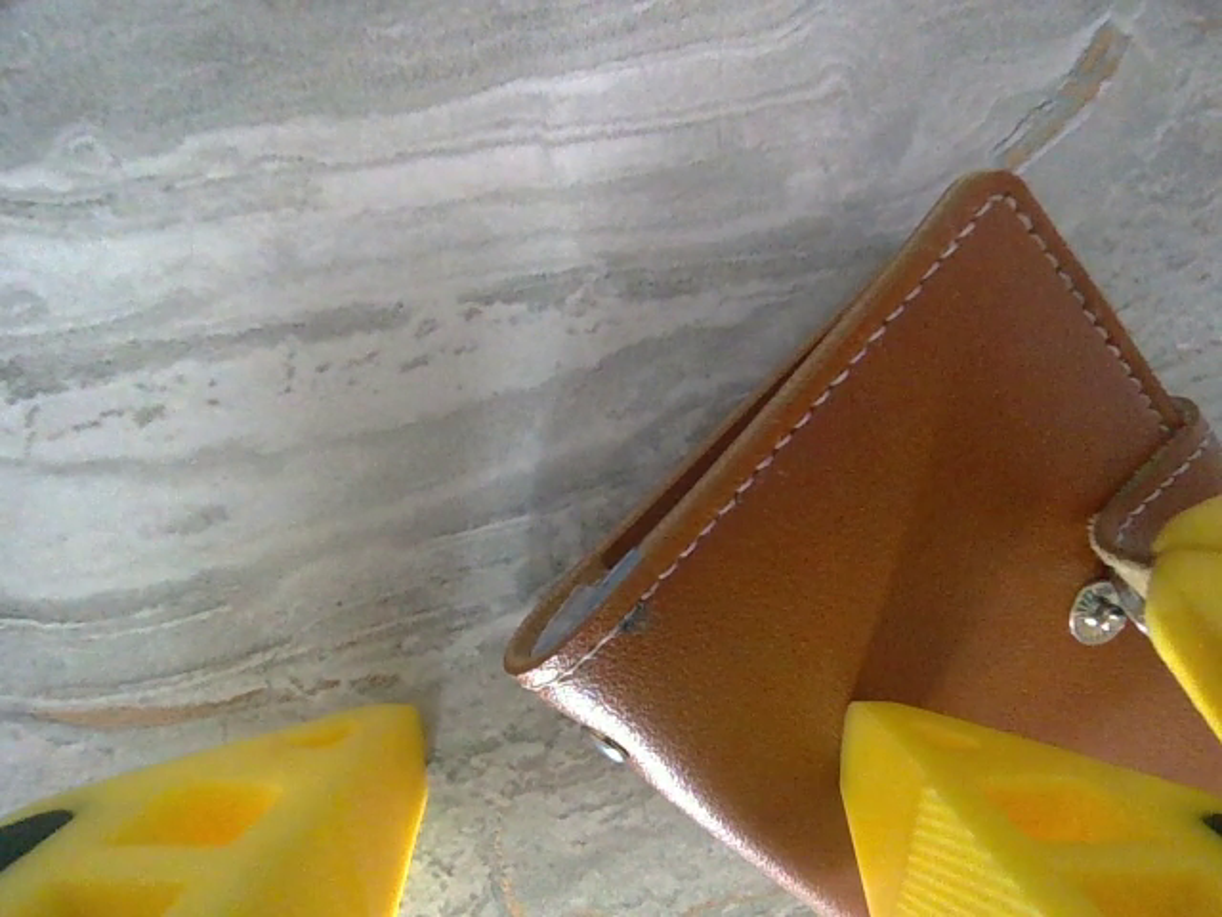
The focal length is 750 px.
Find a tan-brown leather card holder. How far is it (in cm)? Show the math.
Pixel: (871, 539)
Endpoints: (732, 845), (1175, 400)
Size in pixels = √((1175 - 732)² + (845 - 400)²) = 628 px
Physical size ≈ 7.7 cm
Depth = focal length · physical size / size in pixels = 750 · 7.7 / 628 = 9.2 cm
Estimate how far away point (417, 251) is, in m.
0.082
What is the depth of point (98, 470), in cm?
7.8
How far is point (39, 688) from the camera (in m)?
0.081
